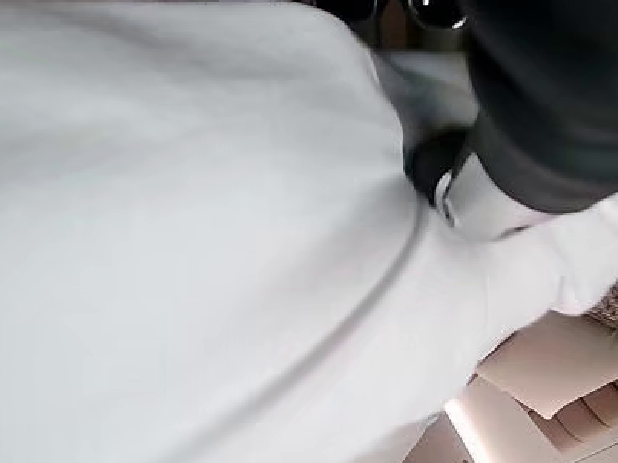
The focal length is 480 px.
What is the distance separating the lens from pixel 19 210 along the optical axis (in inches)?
4.28

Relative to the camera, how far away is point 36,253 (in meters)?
0.110

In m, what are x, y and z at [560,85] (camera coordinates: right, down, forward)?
(0.044, -0.026, 0.079)

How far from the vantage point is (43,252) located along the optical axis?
0.362ft

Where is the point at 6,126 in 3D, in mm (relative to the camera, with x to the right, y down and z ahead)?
(-64, -23, 112)

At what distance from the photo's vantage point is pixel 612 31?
0.068 m

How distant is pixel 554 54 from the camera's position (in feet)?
0.250

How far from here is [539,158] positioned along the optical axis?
0.103 metres

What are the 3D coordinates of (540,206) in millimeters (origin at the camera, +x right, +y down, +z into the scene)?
(58, -6, 115)

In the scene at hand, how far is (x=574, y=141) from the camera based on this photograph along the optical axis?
0.091 m

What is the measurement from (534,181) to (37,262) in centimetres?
11.4

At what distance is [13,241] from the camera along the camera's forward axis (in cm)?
10.8

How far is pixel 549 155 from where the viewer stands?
9.9 centimetres
